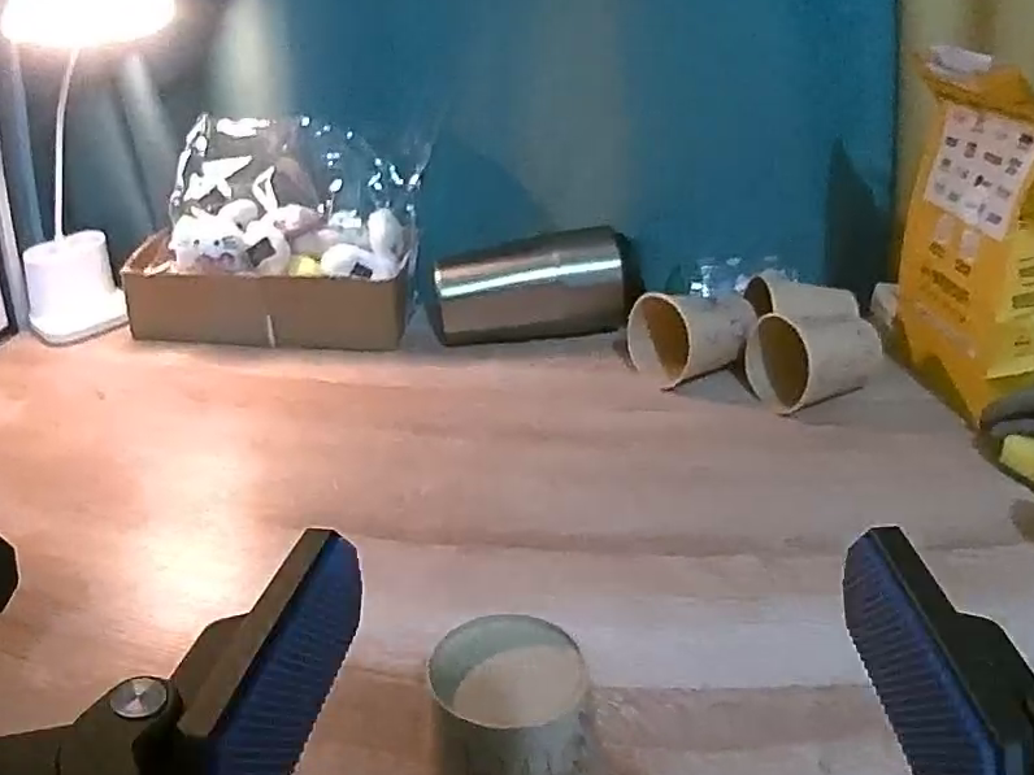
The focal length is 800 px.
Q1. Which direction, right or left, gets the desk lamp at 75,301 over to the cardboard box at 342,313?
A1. right

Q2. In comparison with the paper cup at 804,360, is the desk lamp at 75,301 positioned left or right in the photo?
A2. left

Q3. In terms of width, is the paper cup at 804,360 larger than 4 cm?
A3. yes

